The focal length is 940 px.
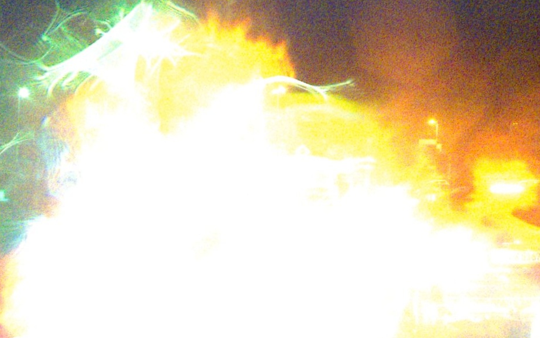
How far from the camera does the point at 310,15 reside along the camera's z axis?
163ft

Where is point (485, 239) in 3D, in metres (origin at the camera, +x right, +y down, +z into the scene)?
(2.24, 0.69, 9.80)

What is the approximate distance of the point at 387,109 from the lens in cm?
4985

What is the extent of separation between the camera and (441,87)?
48.3 meters

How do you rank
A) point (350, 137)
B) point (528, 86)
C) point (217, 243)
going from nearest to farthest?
point (217, 243) < point (528, 86) < point (350, 137)

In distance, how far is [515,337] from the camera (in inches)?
388

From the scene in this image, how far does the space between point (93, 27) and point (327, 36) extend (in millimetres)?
27641

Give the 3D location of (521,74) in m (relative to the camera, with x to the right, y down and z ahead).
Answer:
(10.16, -3.64, 38.31)

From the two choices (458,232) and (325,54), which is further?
(325,54)

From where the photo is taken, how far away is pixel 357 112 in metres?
50.1

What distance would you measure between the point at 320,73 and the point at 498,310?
40765 millimetres

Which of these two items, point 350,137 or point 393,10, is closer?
point 350,137

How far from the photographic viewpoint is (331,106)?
50191mm

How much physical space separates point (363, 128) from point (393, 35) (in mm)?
4870

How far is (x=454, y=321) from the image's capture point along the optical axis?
9.78 m

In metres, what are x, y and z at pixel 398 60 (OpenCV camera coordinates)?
(6.77, -5.43, 49.60)

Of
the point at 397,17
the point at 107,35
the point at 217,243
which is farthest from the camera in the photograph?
the point at 397,17

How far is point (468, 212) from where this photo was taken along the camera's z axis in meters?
9.81

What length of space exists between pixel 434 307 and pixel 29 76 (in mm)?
8066

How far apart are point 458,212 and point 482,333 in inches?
48.8

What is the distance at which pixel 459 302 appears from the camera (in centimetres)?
974

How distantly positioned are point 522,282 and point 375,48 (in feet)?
134

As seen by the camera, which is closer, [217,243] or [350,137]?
[217,243]
